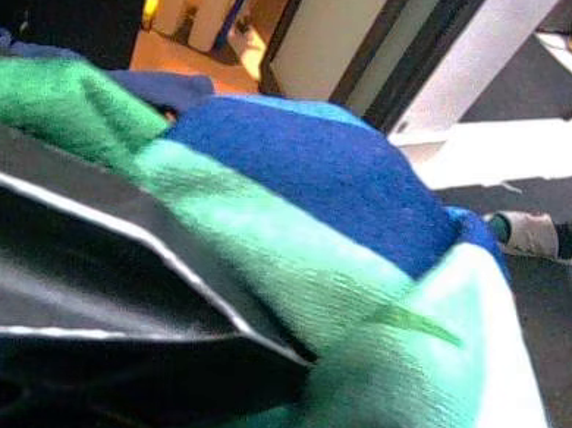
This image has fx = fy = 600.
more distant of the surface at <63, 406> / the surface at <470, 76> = The surface at <470, 76>
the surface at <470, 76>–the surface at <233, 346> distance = 1.135 m
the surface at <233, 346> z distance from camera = 0.068 m
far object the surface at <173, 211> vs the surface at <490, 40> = The surface at <490, 40>
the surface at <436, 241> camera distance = 0.085 m
